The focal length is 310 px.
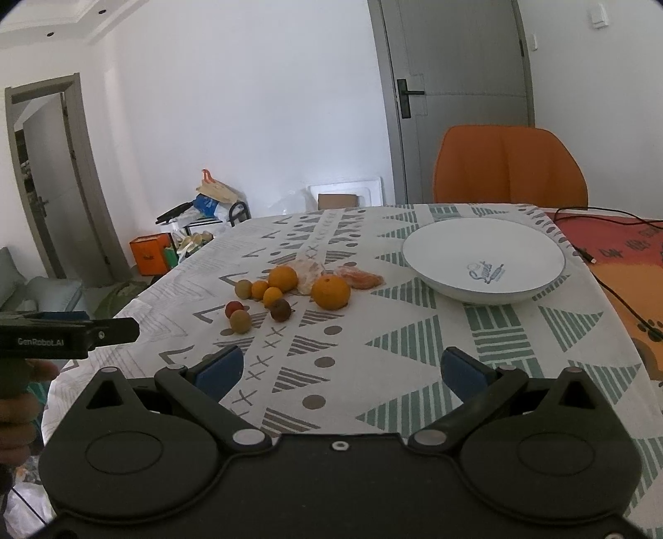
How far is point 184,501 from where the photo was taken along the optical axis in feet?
0.116

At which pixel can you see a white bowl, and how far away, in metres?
[439,245], 0.419 metres

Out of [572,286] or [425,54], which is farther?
[425,54]

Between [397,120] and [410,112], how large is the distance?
9.2 cm

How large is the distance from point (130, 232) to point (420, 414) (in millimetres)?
3022

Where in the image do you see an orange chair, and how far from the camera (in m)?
[509, 165], 0.785 m

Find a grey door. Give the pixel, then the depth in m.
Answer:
[456,83], 1.433 m

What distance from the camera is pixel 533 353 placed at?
0.242m

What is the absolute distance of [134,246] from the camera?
2.325 m

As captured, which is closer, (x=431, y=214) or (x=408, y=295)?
(x=408, y=295)

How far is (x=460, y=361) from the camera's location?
0.108 meters

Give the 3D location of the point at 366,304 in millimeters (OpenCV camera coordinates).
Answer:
(30, 34, 357)

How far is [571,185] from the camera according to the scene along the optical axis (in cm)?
67.9

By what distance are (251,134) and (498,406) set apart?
83.68 inches

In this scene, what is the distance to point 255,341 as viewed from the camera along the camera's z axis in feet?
1.075

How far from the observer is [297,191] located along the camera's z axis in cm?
185.2

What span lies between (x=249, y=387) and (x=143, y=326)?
0.767 ft

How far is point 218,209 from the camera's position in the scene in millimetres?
1901

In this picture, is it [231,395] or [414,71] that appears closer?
[231,395]

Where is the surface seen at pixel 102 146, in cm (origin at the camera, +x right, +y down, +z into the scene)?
(-210.2, -113.4, 195.6)

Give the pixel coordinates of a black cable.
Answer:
(613, 290)
